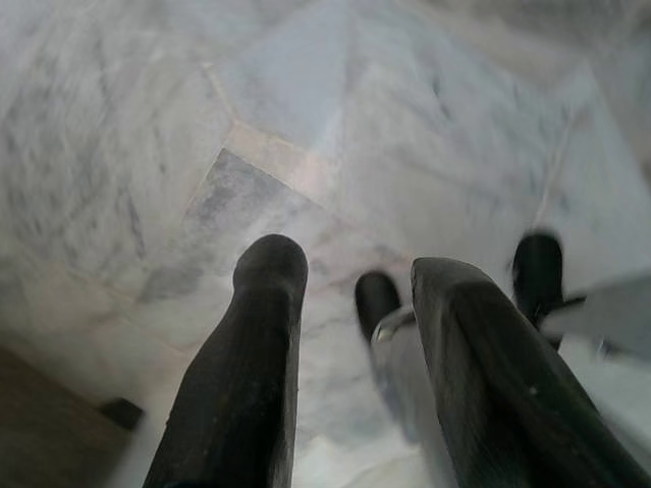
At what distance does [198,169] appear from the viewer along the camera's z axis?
24.97 inches

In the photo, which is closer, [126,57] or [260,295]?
[260,295]

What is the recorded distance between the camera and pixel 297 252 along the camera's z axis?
98 millimetres

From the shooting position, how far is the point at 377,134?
62.2 centimetres

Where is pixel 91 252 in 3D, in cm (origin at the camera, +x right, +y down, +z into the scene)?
(-36.7, 1.3, 65.0)

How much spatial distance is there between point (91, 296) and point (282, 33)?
1.654ft

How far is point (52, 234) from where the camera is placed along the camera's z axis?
651 mm

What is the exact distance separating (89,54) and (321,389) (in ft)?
2.058

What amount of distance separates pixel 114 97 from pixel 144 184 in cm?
14.1

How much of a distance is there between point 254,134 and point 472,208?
1.140ft

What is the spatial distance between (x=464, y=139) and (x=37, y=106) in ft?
2.154

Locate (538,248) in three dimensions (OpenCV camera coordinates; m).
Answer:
(0.314, 0.006, 0.608)

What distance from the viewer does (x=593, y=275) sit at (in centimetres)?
62.6

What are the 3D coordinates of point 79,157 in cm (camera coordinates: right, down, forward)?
(-38.1, -13.4, 64.3)

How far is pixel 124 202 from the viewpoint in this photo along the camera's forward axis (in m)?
0.643

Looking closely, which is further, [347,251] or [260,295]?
[347,251]

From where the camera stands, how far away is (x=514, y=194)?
621mm

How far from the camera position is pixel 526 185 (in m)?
0.620

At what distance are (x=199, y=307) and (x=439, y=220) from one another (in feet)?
1.288

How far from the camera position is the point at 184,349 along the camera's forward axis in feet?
2.139

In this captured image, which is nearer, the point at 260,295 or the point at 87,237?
the point at 260,295
